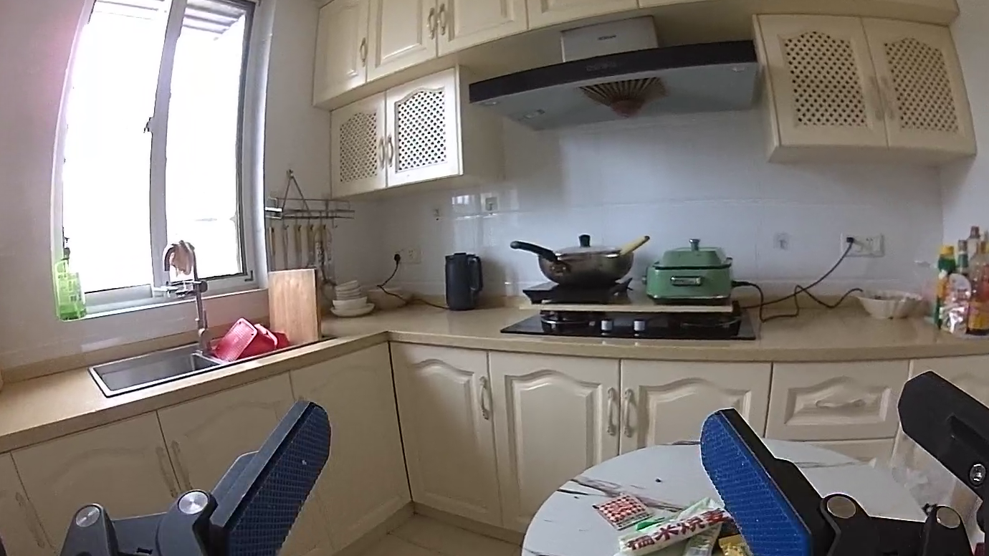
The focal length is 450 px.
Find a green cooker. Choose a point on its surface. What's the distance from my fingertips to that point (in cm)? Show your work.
Where the fingertips would meet: pixel (508, 394), depth ≈ 13.1 cm
Green cooker: pixel (684, 275), depth ≈ 120.1 cm
Ahead = object depth − fingertip depth = 120.1 − 13.1 = 107.0 cm
Right of the fingertips ≈ 49.7 cm
Down from the fingertips ≈ -4.1 cm
Straight-line distance = √(ahead² + right² + down²) = √(107.0² + 49.7² + (-4.1)²) = 118.1 cm
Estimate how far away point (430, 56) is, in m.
1.590
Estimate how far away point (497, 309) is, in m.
1.902
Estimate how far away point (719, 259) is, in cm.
116.8
